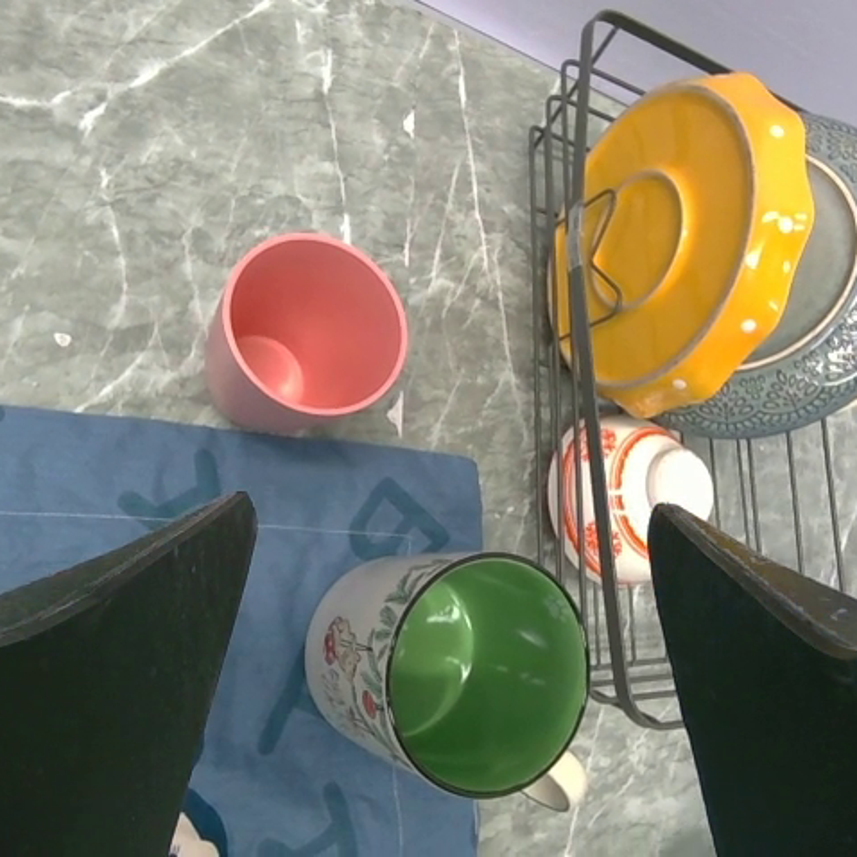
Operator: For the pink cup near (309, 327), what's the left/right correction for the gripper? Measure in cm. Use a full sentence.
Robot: The side-to-side move that centers the gripper on the pink cup near (309, 327) is 8.2 cm to the left.
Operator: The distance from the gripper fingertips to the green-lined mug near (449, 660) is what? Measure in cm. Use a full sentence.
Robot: From the end effector fingertips to the green-lined mug near (449, 660) it is 26.8 cm.
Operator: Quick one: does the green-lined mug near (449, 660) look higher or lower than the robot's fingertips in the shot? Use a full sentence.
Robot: In the shot, the green-lined mug near (449, 660) appears lower than the robot's fingertips.
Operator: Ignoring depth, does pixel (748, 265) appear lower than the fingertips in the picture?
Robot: No.
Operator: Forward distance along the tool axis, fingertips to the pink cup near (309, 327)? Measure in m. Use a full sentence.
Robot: Counting only the direction the gripper points, the pink cup near (309, 327) is ahead of the jaw tips by 0.187 m.
